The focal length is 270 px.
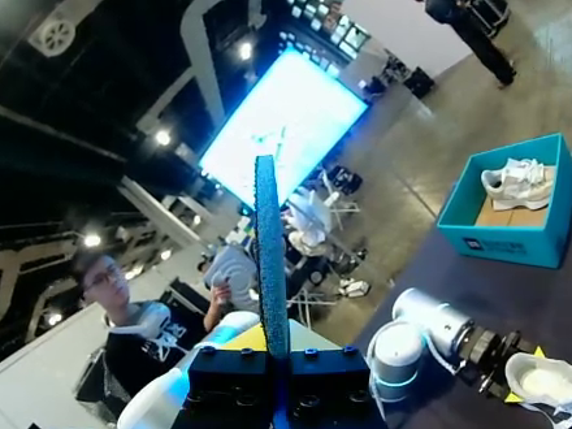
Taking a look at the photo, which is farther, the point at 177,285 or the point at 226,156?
the point at 177,285

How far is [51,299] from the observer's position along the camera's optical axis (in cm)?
379.2

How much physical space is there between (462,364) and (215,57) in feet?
21.577

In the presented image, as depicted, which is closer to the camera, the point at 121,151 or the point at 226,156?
the point at 226,156

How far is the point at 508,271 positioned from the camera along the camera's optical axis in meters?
0.513

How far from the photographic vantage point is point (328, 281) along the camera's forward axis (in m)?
3.411

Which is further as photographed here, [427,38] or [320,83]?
[427,38]

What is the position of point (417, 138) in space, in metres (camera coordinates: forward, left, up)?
(3.865, -2.087, 1.210)

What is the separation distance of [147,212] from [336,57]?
235.54 inches

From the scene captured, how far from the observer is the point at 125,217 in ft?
19.701

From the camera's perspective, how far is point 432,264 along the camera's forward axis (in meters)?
0.822

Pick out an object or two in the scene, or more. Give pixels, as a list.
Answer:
- insole [271,252]
- shoe [560,382]

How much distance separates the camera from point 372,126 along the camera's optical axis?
6.026m

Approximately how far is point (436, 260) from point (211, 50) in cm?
610.1

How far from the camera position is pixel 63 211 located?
4284 mm

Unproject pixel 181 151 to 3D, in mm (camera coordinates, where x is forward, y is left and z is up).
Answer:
(6473, 2645, 1612)

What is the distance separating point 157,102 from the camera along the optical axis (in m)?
5.024

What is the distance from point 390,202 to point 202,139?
5397 mm
